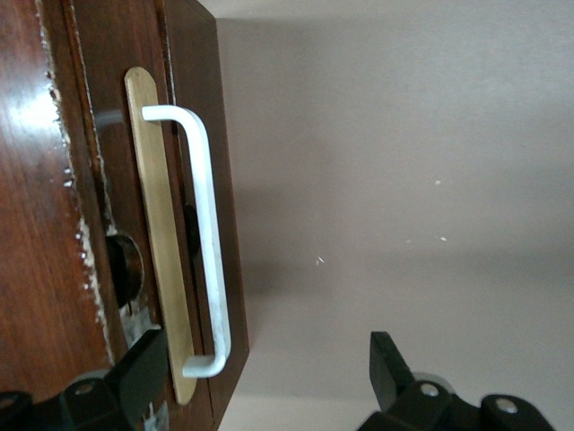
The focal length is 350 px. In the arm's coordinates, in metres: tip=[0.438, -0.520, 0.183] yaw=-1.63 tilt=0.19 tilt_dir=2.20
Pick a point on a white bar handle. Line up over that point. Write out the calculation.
White bar handle: at (208, 243)
Spot straight below the gripper: (307, 240)
Offset right in the picture ≈ -0.040 m
Offset up in the picture ≈ 0.041 m
Picture right, in the arm's axes = (cos(yaw), sin(yaw)) = (cos(-1.63), sin(-1.63)) = (-0.059, -0.998)
Picture up, in the arm's axes = (-sin(yaw), cos(yaw)) = (0.998, -0.059)
Move = offset right · picture right + offset up · picture up = -0.040 · (-0.059, -0.998) + 0.041 · (0.998, -0.059) = (0.043, 0.038) m
New position = tip + move = (0.438, -0.520) + (0.043, 0.038) = (0.481, -0.482) m
Length of the move = √(0.043² + 0.038²) = 0.057 m
Lined up before moving (within 0.02 m)? 0.057 ≥ 0.02, so no
